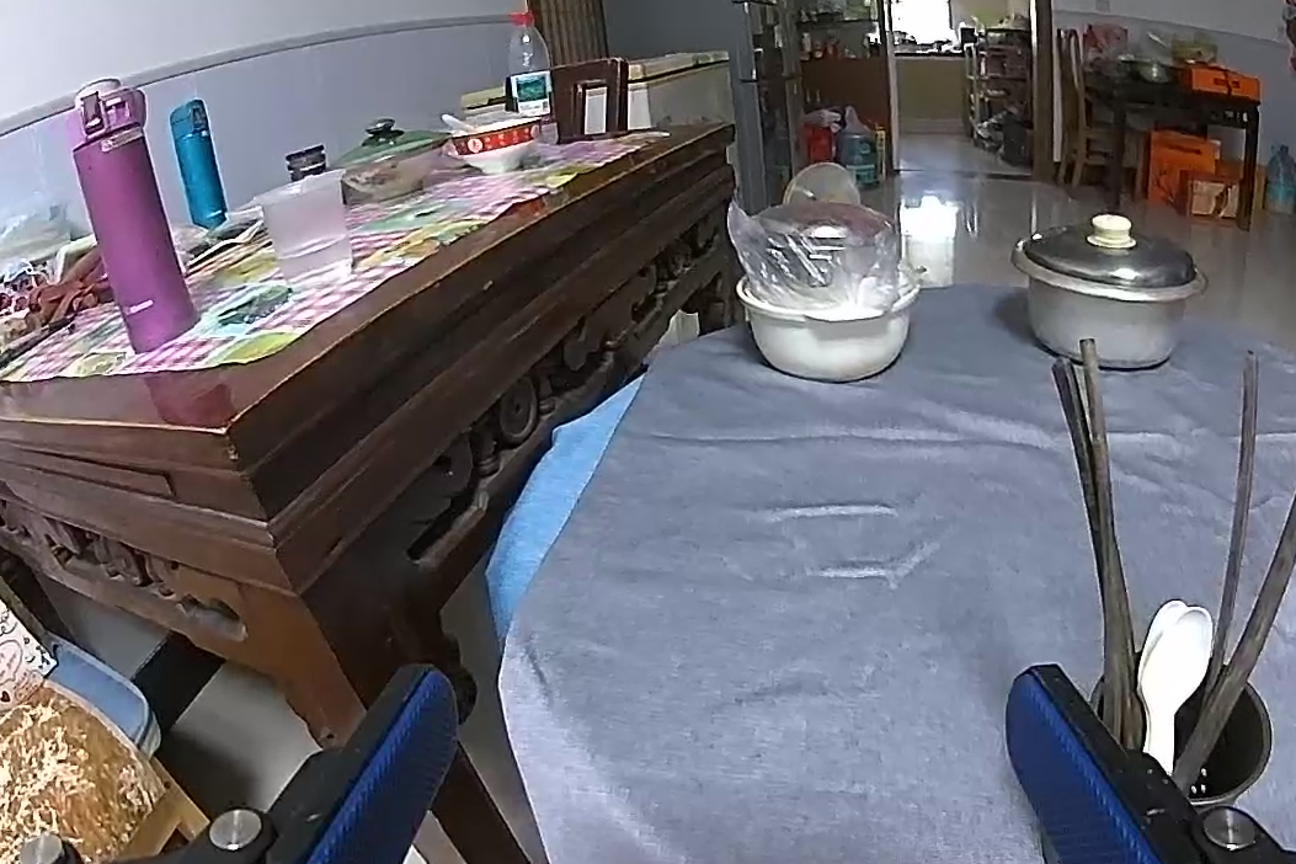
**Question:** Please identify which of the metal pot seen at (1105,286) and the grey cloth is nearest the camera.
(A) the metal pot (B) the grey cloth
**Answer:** B

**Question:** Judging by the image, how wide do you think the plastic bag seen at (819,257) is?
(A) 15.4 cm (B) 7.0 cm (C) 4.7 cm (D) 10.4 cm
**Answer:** A

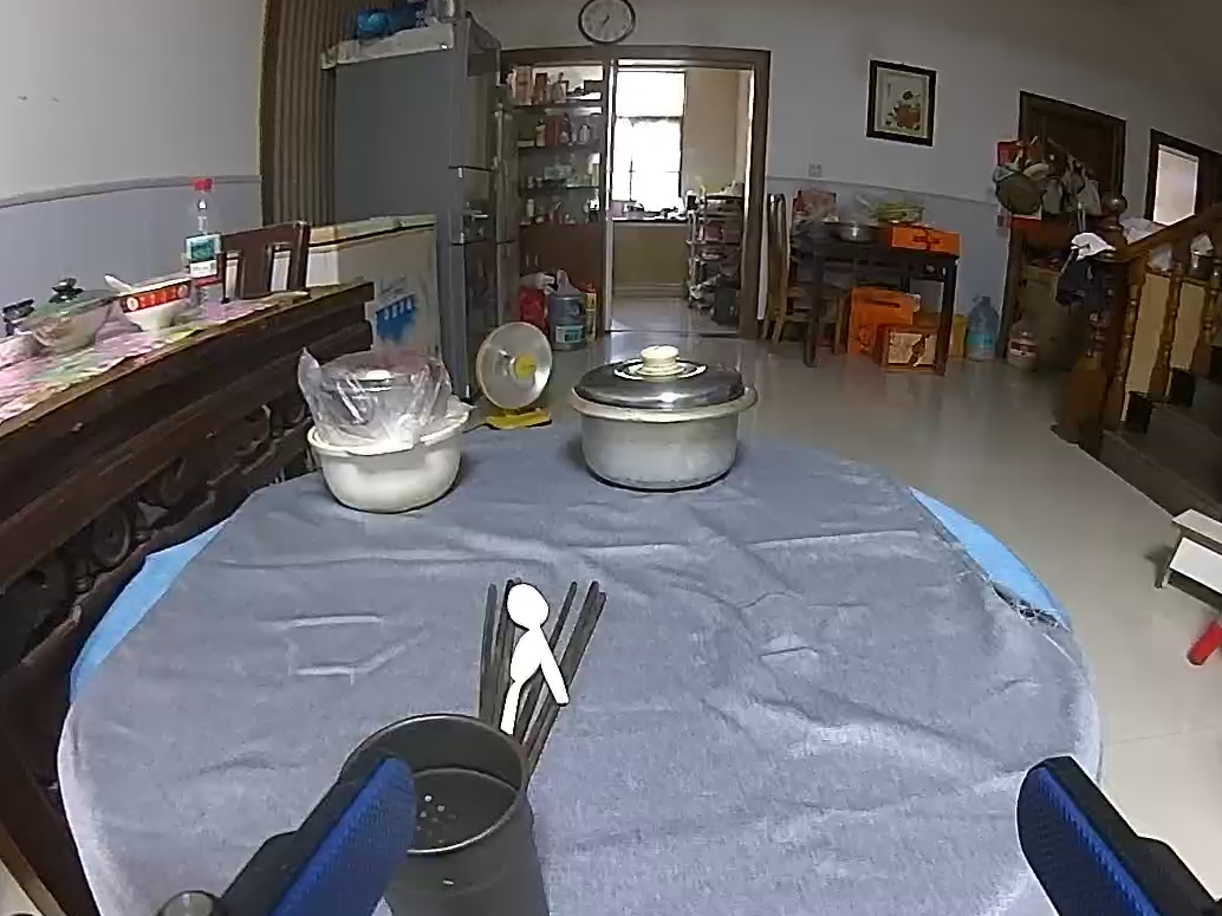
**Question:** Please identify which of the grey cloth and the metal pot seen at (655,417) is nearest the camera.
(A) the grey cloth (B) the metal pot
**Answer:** A

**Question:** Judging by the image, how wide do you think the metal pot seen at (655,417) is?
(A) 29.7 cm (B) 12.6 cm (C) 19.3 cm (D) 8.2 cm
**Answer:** C

